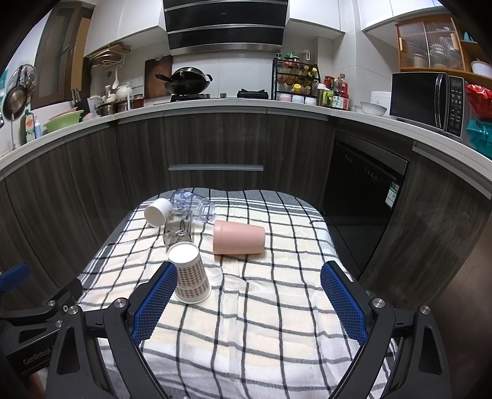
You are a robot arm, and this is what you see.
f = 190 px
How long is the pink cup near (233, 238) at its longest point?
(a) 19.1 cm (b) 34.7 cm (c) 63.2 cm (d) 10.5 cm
d

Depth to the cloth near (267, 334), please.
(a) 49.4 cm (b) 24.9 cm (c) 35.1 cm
b

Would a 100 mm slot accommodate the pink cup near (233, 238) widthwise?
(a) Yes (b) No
a

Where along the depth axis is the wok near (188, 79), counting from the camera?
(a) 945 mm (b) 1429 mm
a

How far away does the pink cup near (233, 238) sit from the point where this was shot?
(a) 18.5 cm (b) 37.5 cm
b

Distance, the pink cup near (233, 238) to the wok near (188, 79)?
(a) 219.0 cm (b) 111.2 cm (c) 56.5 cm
b

